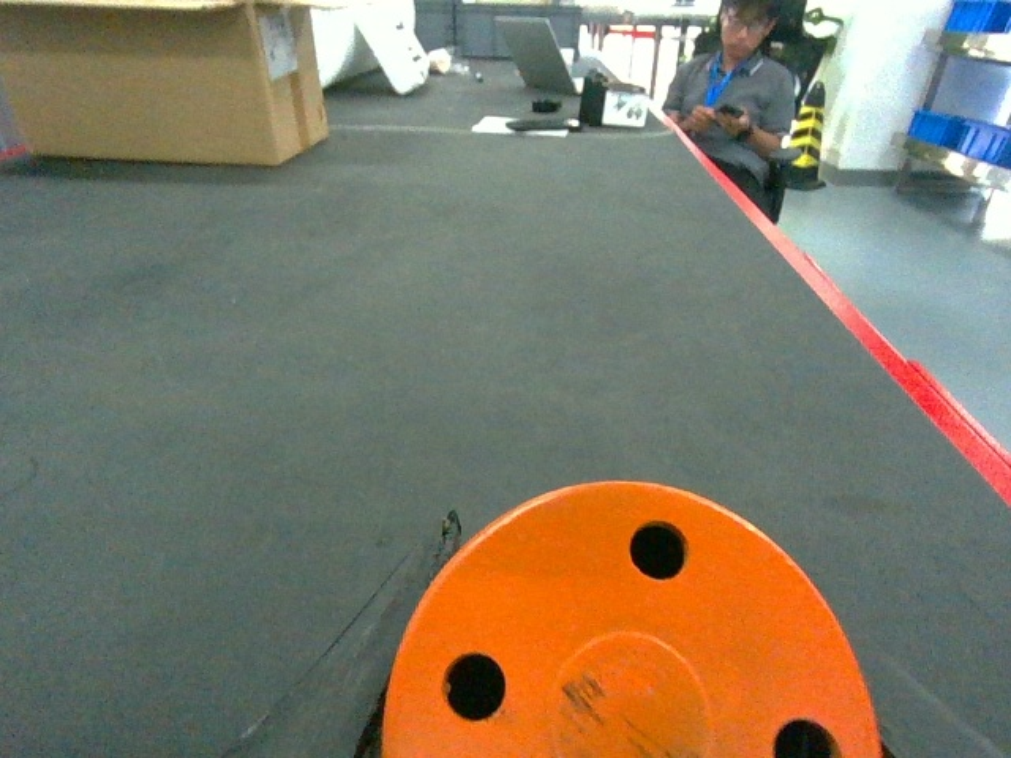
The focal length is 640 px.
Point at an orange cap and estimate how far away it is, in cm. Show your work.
Pixel: (632, 640)
Edge pixels: (411, 619), (836, 619)
Size in pixels = 836 - 411 = 425 px
Real size: about 4.4 cm
Distance = focal length * real size / size in pixels = 640 * 4.4 / 425 = 6.6 cm
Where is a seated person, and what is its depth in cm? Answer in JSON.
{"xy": [730, 87], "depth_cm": 231.3}
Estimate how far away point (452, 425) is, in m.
0.479
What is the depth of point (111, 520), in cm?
38.8
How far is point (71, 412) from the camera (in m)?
0.481
